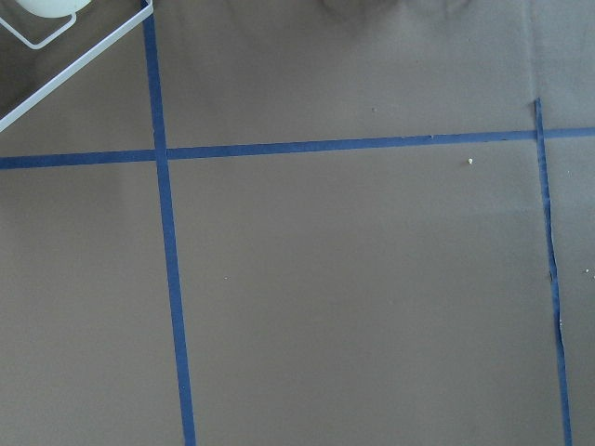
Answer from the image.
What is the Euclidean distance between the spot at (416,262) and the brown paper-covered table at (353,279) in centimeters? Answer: 7.0 centimetres
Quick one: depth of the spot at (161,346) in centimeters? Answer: 37.9 centimetres
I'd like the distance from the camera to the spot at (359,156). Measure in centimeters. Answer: 42.7 centimetres
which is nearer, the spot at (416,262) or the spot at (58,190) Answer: The spot at (58,190)
